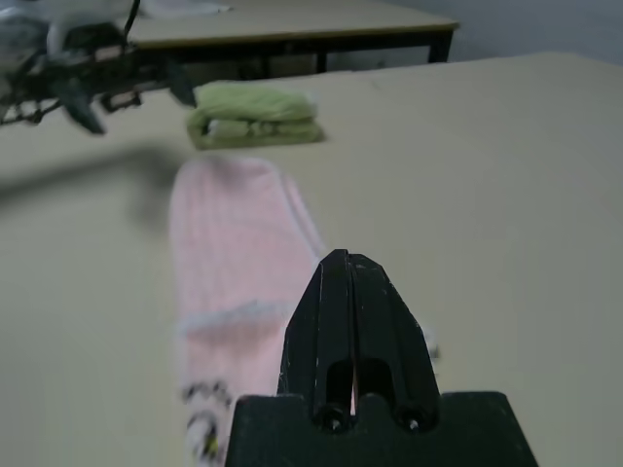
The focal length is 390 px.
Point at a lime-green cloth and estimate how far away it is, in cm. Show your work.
Position in the image: (237, 114)
Edge pixels: (188, 117), (315, 110)
Apparent span = sqrt((315 - 188)**2 + (117 - 110)**2) = 127 px
Actual span ~ 16.0 cm
Depth = focal length * actual span / apparent span = 390 * 16.0 / 127 = 49.1 cm
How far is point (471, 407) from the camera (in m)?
0.063
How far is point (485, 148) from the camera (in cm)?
51.5
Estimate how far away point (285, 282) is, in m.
0.287
